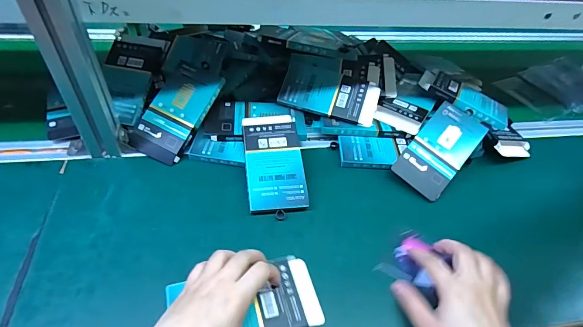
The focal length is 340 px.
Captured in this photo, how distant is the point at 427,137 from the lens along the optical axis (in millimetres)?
520

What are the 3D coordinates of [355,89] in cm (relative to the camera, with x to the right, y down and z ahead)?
(10.2, -12.0, 55.1)

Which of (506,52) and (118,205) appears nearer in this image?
(118,205)

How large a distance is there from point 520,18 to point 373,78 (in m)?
0.222

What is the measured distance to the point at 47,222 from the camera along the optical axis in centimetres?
41.3

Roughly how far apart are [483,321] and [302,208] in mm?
233

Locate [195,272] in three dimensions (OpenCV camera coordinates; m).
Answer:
(-0.100, 0.114, 0.356)

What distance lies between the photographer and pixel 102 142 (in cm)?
47.4

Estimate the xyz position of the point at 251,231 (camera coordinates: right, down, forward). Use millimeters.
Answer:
(-51, 86, 434)

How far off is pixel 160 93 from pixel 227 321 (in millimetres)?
349

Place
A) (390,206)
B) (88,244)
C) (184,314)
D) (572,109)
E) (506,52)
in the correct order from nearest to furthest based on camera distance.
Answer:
(184,314), (88,244), (390,206), (572,109), (506,52)

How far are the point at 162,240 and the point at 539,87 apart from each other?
774mm

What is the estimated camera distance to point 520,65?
2.454 ft

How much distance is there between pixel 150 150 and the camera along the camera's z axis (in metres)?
0.497

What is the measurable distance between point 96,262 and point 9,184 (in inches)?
6.98

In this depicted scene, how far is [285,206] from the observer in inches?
17.65

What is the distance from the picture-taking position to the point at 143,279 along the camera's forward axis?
1.254ft

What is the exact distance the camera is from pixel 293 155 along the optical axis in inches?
19.05

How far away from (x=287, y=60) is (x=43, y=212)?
16.61 inches

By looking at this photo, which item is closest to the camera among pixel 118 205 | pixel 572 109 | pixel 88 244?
pixel 88 244

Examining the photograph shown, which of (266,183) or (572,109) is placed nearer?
(266,183)

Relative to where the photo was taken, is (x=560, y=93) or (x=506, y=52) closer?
(x=560, y=93)

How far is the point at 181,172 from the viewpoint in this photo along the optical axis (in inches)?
19.19
